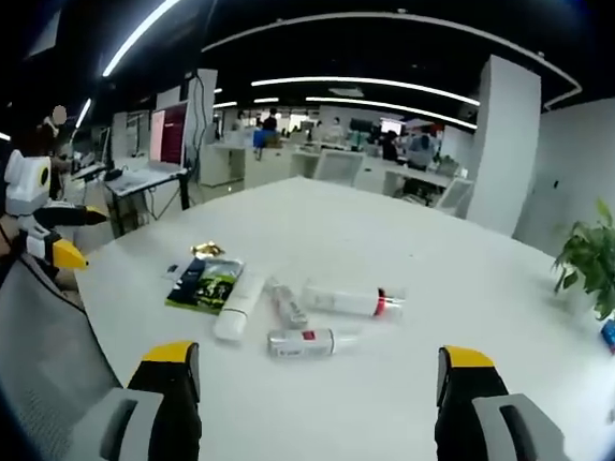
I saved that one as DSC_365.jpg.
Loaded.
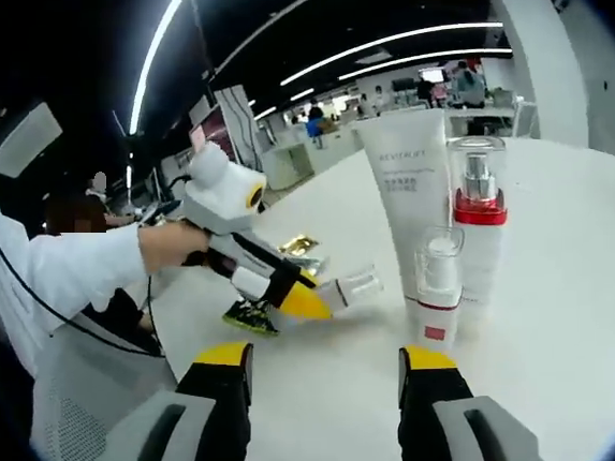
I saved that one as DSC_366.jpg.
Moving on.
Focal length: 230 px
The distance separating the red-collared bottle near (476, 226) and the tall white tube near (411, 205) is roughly 0.049 m.
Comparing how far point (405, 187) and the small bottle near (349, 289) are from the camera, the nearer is point (405, 187).
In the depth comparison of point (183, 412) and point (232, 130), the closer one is point (183, 412).
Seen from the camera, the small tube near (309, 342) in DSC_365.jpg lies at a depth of 0.259 m.
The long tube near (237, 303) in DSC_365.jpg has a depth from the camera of 0.309 m.
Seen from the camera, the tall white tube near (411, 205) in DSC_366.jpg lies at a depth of 0.145 m.
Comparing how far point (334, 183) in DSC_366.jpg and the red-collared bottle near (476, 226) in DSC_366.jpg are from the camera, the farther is point (334, 183) in DSC_366.jpg.
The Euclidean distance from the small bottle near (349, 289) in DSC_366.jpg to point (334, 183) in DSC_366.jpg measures 0.543 m.
